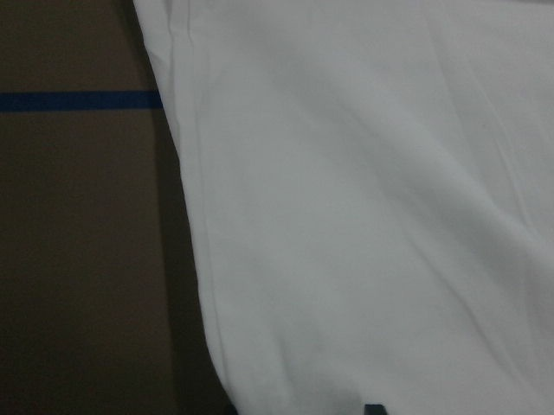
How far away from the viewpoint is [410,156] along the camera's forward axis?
0.202 metres

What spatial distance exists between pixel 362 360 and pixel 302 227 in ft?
0.202

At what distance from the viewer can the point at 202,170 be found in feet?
0.591

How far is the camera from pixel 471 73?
9.04 inches

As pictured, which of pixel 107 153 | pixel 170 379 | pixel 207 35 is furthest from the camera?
pixel 207 35

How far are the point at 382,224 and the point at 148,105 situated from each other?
0.407 feet

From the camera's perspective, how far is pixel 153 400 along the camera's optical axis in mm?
153

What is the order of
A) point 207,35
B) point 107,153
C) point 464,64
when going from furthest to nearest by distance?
point 464,64
point 207,35
point 107,153

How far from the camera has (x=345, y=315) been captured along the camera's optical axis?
6.80 inches

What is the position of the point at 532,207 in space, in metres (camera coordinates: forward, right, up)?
(0.211, 0.134, 0.001)

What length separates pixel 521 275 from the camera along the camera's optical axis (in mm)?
197

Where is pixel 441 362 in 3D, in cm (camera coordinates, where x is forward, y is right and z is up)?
(17.6, 7.1, -6.7)

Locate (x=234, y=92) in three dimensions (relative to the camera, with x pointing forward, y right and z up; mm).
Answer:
(196, -21, 57)

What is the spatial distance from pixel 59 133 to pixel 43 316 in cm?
7.9

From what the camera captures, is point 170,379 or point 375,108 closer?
point 170,379

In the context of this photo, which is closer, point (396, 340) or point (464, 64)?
point (396, 340)

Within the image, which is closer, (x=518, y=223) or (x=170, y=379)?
(x=170, y=379)

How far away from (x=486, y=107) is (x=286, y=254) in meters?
0.145

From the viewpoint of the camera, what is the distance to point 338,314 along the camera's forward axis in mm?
172

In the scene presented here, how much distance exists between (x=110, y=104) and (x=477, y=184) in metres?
0.186

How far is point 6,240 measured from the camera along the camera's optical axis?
0.161 metres

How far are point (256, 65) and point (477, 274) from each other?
0.488ft

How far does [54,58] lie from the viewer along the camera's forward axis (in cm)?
18.9
